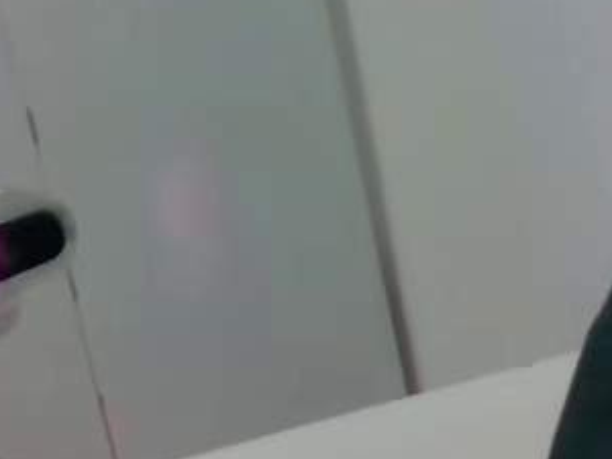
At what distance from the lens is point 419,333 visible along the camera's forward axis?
53.99 inches

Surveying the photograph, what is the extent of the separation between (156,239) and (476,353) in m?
0.388

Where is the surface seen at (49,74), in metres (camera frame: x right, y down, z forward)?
(-0.278, -0.169, 1.334)

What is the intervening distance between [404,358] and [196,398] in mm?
248

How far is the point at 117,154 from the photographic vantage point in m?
1.360

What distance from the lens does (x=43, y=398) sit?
4.627 feet

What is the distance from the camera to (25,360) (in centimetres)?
139.8

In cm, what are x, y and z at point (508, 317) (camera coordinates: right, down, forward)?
(18.4, 8.0, 112.5)

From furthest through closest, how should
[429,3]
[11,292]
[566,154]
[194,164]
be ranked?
[194,164] → [429,3] → [566,154] → [11,292]

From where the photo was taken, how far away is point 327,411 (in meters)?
1.461

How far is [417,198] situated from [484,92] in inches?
9.48

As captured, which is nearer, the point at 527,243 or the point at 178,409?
the point at 527,243

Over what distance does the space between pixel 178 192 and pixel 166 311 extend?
0.138 meters

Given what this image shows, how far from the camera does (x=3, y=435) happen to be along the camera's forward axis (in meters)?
1.413

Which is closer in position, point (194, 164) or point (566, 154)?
point (566, 154)

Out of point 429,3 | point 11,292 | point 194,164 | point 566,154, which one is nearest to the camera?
point 11,292

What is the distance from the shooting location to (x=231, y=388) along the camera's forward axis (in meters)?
1.434

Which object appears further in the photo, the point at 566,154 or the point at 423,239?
the point at 423,239

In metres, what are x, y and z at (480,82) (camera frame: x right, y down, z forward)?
(0.144, -0.122, 1.021)

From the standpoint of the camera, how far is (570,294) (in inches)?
38.40

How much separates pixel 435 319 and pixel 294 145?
9.86 inches

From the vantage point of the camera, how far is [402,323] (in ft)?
4.729

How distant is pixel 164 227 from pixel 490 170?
46.1 cm
